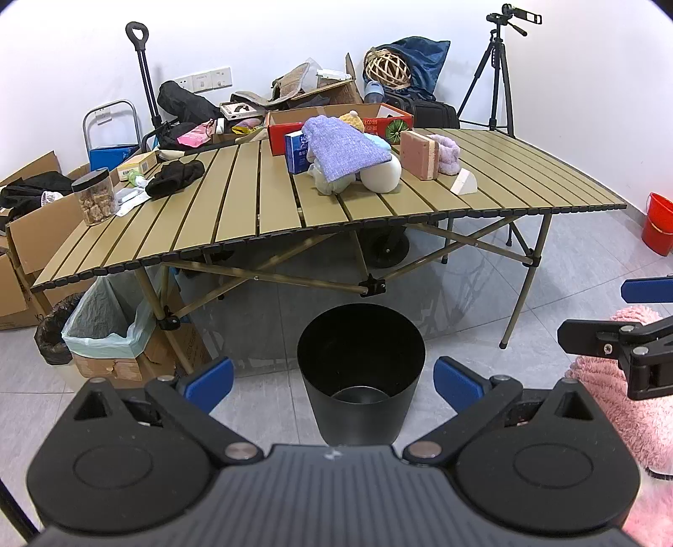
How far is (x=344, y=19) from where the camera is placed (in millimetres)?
1019

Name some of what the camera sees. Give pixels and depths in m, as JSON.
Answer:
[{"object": "slatted folding table", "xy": [269, 227], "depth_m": 0.393}, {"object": "jar", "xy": [95, 196], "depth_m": 0.455}, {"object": "black round bin", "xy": [361, 375], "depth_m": 0.695}, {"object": "black cloth", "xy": [175, 177], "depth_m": 0.516}, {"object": "purple cloth", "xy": [343, 148], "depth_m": 0.408}, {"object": "white wedge", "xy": [464, 182], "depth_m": 0.444}]

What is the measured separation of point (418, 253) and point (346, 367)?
66.6 cm

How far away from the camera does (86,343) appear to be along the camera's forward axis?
1.483 ft

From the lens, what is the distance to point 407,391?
456 mm

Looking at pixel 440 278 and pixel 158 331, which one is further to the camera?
pixel 440 278

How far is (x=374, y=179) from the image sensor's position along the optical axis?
44.4 centimetres

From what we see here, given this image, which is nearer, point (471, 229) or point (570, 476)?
point (570, 476)

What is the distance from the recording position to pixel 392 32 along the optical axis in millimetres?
1085

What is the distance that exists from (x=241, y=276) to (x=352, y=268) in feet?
2.229

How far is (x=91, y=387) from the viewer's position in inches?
2.81

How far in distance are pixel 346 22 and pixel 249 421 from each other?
153.8 cm

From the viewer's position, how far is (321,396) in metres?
0.456

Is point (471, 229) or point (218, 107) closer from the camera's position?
point (218, 107)

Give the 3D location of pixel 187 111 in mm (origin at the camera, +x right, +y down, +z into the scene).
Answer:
(-593, -688, 1025)

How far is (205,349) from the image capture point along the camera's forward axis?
0.795m

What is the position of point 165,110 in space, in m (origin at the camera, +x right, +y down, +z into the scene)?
(-0.713, -0.727, 1.038)

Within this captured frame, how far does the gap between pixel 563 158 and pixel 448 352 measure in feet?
7.645
